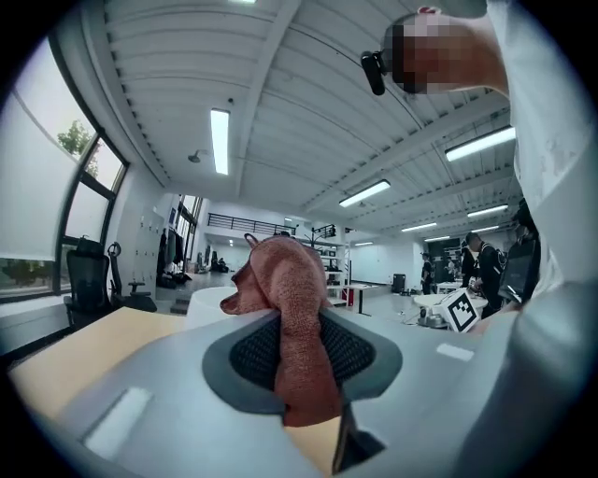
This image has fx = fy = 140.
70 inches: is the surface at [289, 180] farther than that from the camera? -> yes
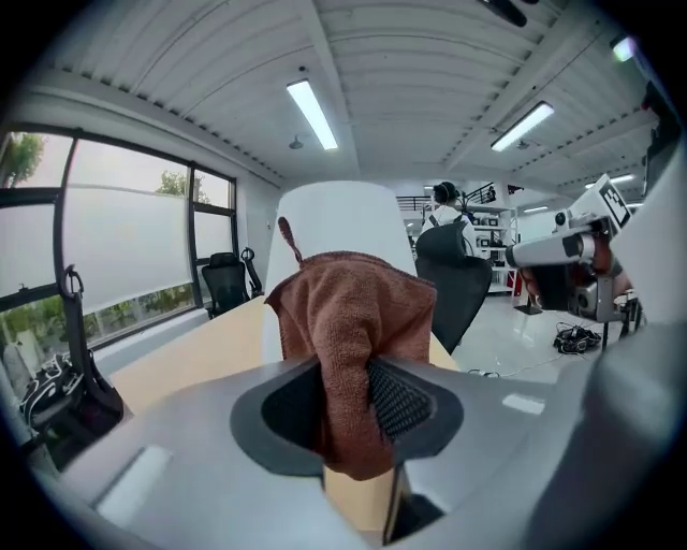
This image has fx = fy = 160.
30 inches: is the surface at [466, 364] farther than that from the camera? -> yes
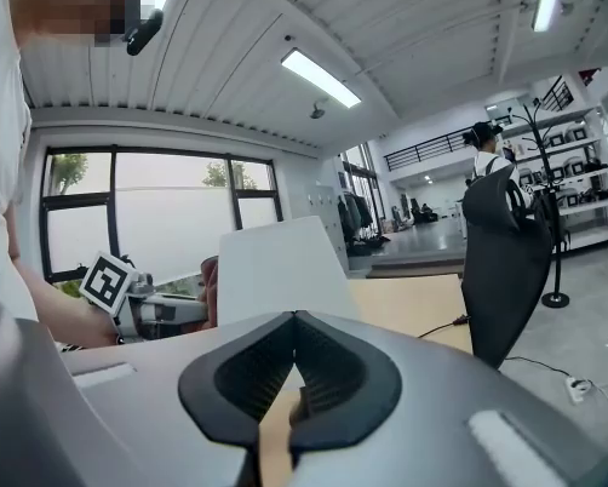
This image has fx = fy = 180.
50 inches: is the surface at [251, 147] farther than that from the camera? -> yes
